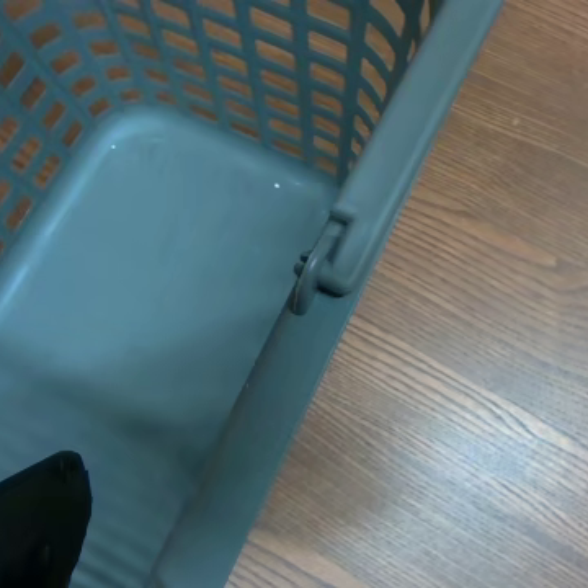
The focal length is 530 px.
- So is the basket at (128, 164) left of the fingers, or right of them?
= left
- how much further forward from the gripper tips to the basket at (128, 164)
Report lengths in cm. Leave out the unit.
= 35.1
